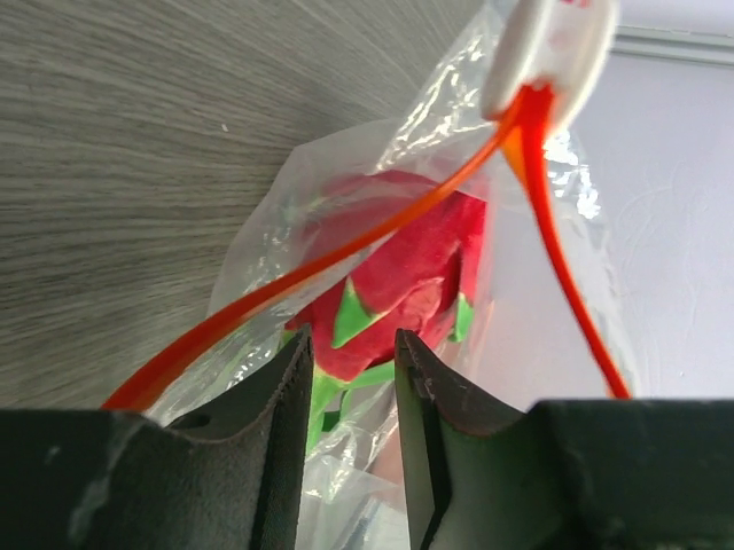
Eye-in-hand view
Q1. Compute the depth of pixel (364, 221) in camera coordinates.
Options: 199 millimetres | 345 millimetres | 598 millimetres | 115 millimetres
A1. 199 millimetres

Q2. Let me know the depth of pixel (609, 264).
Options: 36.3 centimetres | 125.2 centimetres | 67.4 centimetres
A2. 67.4 centimetres

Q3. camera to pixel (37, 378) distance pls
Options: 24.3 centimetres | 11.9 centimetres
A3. 11.9 centimetres

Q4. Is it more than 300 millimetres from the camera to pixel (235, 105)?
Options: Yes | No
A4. No

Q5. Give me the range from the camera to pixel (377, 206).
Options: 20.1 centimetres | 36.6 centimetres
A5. 20.1 centimetres

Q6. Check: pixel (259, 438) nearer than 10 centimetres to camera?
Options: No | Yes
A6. Yes

